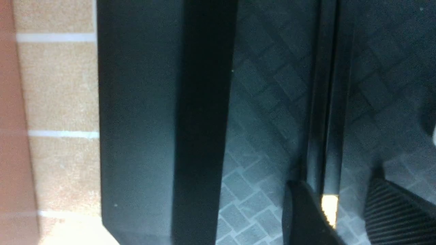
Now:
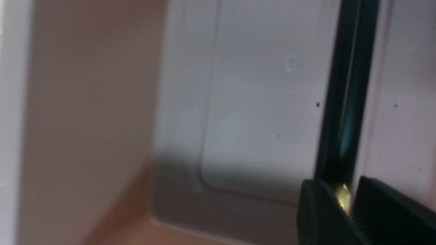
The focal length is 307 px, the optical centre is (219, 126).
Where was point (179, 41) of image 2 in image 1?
out of view
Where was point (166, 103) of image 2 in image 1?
out of view
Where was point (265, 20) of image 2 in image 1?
out of view
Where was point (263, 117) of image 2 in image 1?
out of view
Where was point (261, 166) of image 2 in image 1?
out of view
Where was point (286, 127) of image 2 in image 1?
out of view
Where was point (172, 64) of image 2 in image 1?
out of view
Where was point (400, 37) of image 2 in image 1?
out of view
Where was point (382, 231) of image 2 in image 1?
on the gripper
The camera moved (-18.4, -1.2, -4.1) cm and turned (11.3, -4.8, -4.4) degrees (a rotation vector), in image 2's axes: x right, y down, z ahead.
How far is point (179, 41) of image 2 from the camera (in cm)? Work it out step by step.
In image 1: out of view, so can't triangulate
Depth by eye ≈ 20.4 cm
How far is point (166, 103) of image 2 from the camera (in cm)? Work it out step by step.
In image 1: out of view, so can't triangulate
Depth by eye ≈ 20.7 cm
